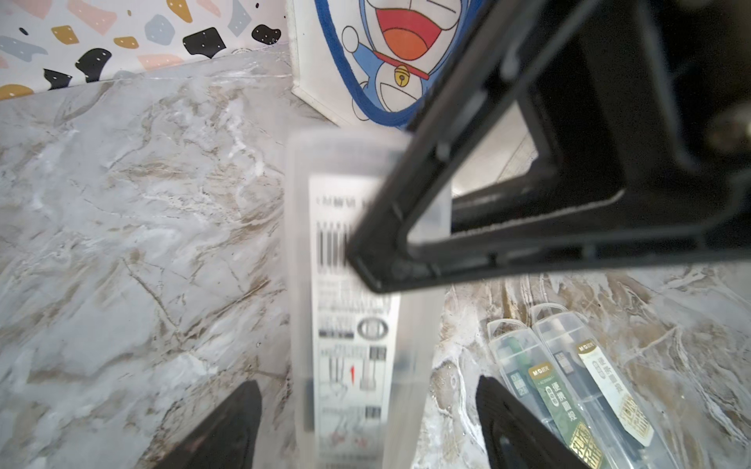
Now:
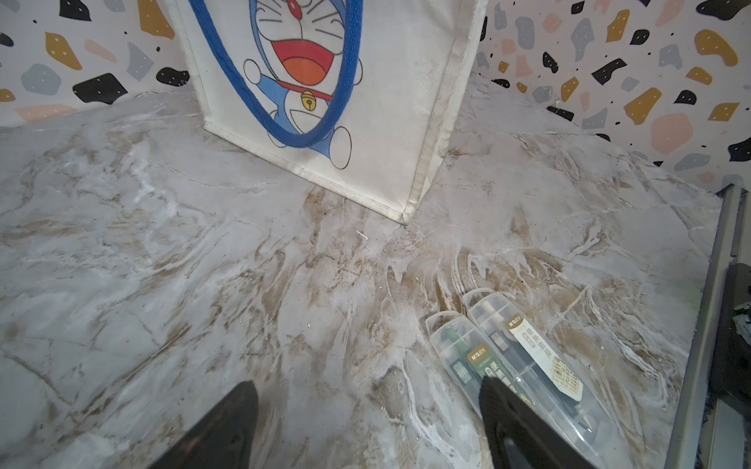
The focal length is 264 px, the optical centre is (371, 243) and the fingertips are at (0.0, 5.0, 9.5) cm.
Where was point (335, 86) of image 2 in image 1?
[434, 64]
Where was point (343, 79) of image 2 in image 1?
[448, 59]
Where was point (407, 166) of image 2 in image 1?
[496, 160]
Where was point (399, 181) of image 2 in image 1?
[483, 174]
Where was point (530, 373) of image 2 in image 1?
[594, 403]
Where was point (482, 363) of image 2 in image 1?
[543, 380]
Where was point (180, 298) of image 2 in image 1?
[262, 253]
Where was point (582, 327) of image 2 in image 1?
[661, 369]
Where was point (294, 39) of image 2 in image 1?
[400, 8]
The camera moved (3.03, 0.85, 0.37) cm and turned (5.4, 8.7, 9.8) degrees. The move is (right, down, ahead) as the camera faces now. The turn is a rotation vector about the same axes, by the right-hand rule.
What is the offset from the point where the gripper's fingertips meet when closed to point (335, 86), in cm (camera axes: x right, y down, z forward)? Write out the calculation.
In image 1: (434, 64)
Lens distortion: small, but non-square pixels can throw off triangulation
Depth ≈ 24.5 cm
Right of the camera ≈ -3.4 cm
Down from the camera ≈ -13.7 cm
From the fingertips = (right, down, depth) - fingertips = (-3.4, -13.7, 24.5) - (0.0, 5.0, 9.5) = (-3.4, -18.7, 15.0) cm
Is that point where the fingertips would close? no
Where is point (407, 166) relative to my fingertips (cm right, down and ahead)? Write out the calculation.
In image 1: (496, 160)
Lens distortion: small
With the camera's turn undone = (496, 160) rotated by (-5.4, -8.7, -9.8) degrees = (435, 175)
Parallax in x = 435 - 407 = 28 px
Pixels from centre = 435 - 371 = 64 px
Depth = (focal length · move right - pixels from centre · move ahead) / parallax = (264 · 3.03 - 64 · 0.37) / 28 = (799.92 - 23.68) / 28 = 776.24 / 28 = 27.7 cm
Right of the camera ≈ 3.8 cm
Down from the camera ≈ -7.6 cm
From the fingertips = (right, down, depth) - fingertips = (3.8, -7.6, 27.7) - (0.0, 5.0, 9.5) = (3.8, -12.6, 18.2) cm
Is that point where the fingertips would close? no
